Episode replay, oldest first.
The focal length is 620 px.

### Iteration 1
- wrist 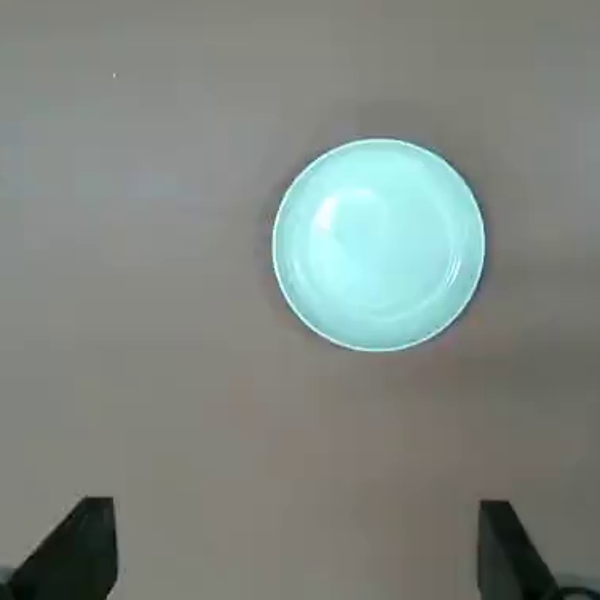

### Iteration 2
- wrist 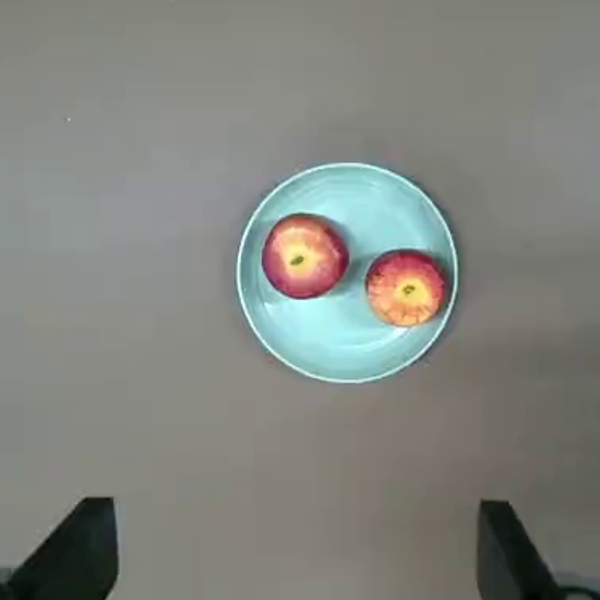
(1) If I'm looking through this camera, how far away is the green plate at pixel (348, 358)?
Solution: Approximately 58.2 cm.
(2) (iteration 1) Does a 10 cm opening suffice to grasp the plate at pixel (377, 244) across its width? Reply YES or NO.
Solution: NO.
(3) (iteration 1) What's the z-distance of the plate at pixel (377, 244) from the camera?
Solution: Approximately 59.7 cm.
